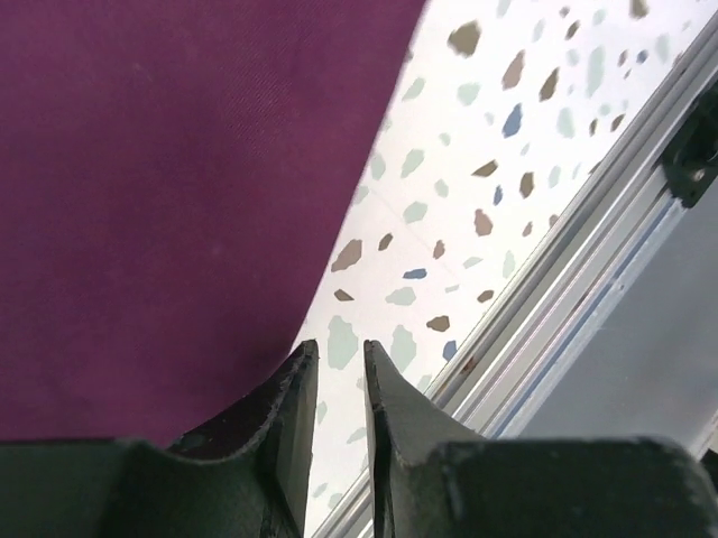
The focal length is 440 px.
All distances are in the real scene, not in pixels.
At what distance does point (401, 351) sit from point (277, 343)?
0.414ft

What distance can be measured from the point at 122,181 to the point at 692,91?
39.0 cm

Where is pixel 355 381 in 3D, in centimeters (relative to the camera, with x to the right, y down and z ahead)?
(-0.7, 6.4, 25.7)

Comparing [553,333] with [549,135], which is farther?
[553,333]

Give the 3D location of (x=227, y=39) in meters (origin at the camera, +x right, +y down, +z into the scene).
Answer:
(-0.042, -0.069, 0.129)

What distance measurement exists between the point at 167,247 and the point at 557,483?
0.451 feet

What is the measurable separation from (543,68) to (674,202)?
203 mm

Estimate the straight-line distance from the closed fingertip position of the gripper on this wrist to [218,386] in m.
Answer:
0.048

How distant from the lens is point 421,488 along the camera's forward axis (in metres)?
0.039

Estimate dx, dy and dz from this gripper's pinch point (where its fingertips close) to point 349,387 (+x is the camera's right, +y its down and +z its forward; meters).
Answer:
(-0.002, 0.043, 0.109)

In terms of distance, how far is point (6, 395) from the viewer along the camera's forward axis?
0.138 meters

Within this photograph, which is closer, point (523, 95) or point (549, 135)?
point (523, 95)

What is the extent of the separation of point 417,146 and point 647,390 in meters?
0.433

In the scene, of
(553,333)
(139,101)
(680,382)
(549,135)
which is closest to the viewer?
(139,101)

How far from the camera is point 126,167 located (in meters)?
0.131

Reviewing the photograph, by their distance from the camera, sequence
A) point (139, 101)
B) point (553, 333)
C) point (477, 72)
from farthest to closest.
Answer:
point (553, 333) > point (477, 72) > point (139, 101)

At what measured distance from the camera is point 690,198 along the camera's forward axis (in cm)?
36.1

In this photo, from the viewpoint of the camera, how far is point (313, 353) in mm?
132

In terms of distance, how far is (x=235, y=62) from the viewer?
0.132 metres

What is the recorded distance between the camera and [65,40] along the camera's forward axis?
114 millimetres

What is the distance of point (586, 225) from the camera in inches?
12.58

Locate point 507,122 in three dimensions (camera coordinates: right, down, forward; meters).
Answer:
(0.080, -0.085, 0.246)

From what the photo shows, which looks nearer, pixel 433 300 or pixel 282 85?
pixel 282 85

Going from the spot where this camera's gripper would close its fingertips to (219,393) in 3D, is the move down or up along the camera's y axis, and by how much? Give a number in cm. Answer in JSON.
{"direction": "down", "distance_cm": 1.9}

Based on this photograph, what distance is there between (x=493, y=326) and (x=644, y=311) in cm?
20.1

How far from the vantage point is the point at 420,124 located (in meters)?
0.218

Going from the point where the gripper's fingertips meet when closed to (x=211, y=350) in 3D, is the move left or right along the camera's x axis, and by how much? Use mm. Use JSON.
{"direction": "left", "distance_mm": 46}
